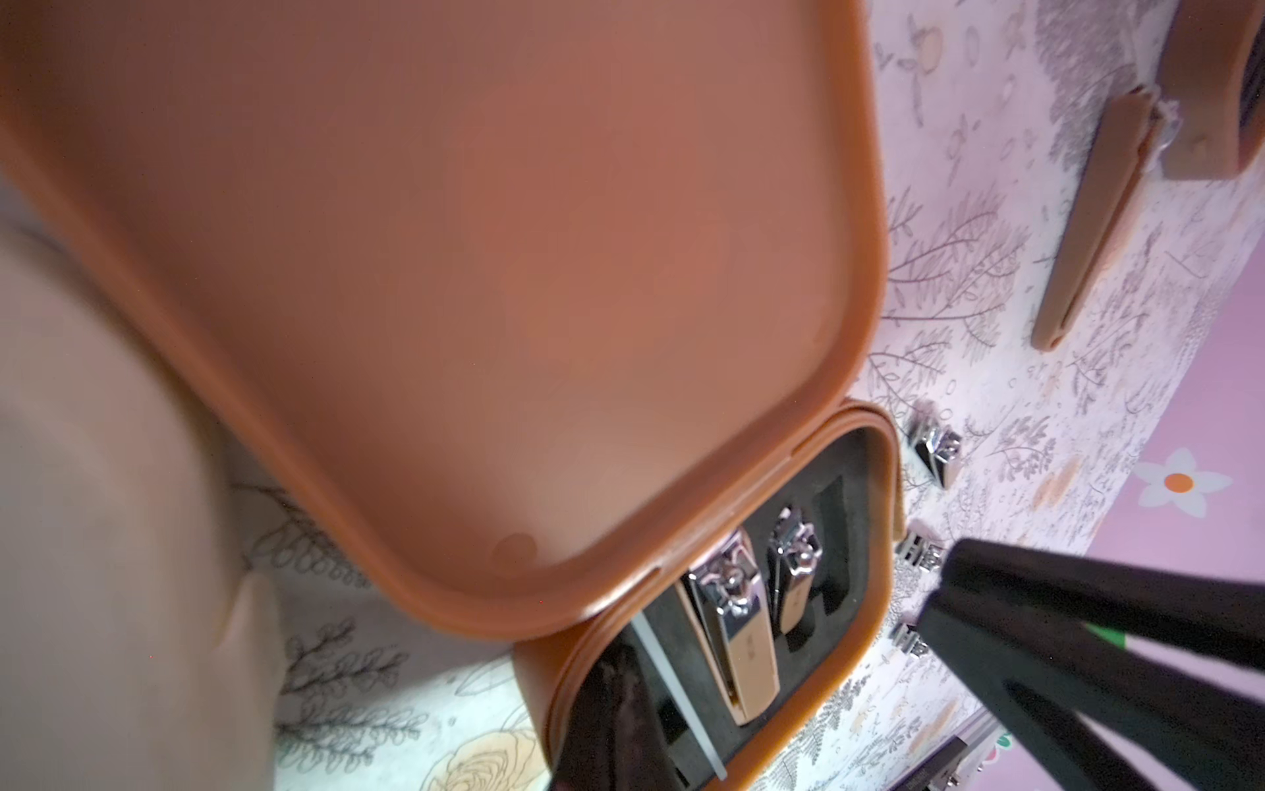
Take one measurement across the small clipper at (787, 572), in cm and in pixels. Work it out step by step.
Physical size ≈ 2.6 cm
Edge pixels: (774, 617), (804, 519)
Apparent size = √((804 − 774)² + (617 − 519)²) = 102 px
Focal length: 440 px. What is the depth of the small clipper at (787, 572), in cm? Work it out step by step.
Depth = focal length × physical size ÷ apparent size = 440 × 2.6 ÷ 102 = 11.2 cm
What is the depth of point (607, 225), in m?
0.065
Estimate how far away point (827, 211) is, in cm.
9.3
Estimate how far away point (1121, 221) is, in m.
0.163
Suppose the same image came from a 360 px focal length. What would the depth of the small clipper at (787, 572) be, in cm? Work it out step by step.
Depth = focal length × physical size ÷ apparent size = 360 × 2.6 ÷ 102 = 9.2 cm
